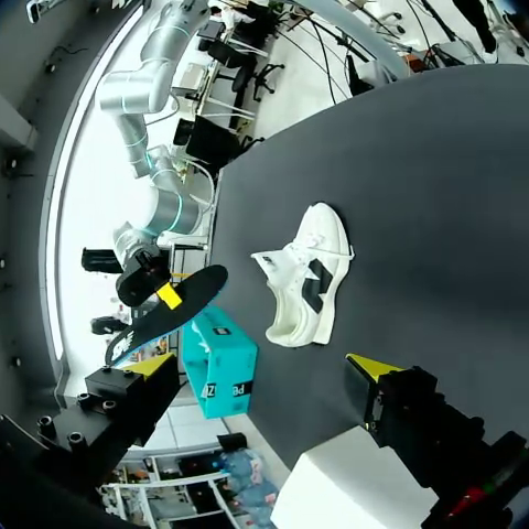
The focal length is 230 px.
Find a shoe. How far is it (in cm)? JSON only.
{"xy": [304, 272], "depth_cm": 41.2}
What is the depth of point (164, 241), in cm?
317.5
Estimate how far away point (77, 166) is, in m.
2.334
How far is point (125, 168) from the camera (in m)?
2.689
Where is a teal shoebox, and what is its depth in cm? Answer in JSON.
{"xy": [218, 355], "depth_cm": 63.2}
